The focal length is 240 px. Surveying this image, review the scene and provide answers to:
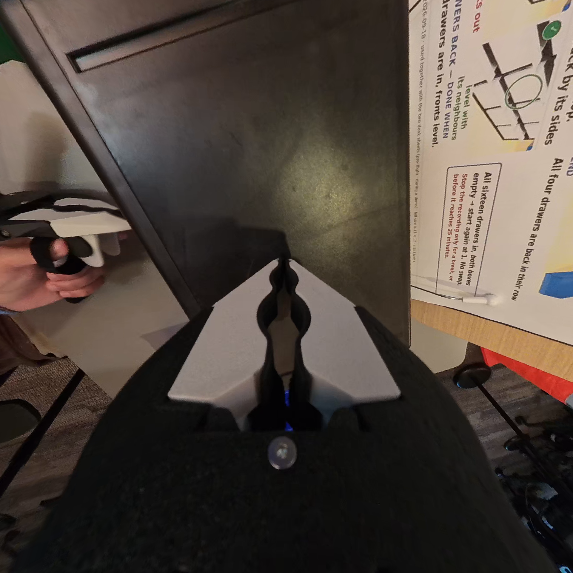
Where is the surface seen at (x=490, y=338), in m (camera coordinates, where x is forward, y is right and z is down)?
(0.241, 0.204, 0.052)

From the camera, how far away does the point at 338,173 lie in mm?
132

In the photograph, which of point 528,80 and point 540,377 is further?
point 540,377

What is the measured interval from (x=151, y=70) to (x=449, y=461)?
16.4cm

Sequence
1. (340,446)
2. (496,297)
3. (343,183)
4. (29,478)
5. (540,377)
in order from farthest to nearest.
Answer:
(29,478), (540,377), (496,297), (343,183), (340,446)

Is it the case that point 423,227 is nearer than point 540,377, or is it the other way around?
point 423,227

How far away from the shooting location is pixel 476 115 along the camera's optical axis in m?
0.166

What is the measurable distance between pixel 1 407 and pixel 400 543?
0.625 m

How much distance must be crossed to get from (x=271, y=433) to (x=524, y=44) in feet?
0.776

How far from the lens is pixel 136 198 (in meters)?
0.122

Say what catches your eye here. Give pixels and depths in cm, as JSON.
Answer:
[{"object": "printed paper sheet", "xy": [496, 155], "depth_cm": 16.9}, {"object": "wooden desk", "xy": [496, 328], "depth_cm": 23.2}]

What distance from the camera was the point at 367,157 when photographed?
130mm

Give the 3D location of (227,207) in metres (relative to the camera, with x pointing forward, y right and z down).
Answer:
(0.131, -0.032, -0.043)

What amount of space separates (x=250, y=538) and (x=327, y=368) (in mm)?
40

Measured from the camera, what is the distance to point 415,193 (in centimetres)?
21.9

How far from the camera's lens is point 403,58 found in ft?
0.367

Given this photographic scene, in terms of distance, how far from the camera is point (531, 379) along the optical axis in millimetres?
1328

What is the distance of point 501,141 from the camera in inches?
6.46
